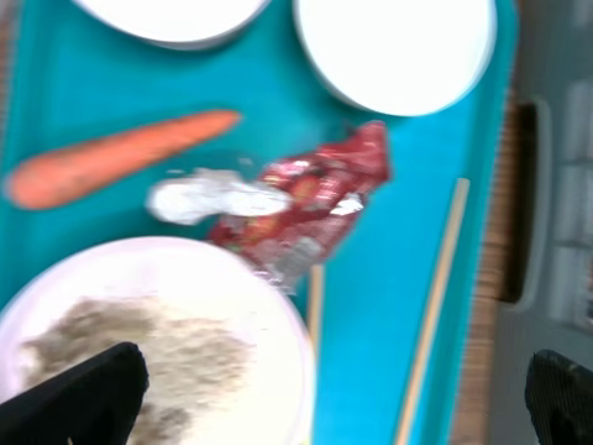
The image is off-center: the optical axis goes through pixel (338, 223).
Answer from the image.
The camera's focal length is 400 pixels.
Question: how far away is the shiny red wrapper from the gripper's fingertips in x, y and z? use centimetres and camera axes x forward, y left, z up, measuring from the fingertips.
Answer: (15.1, 0.2, 6.2)

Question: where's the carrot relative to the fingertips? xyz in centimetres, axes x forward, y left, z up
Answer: (12.1, 14.0, 6.4)

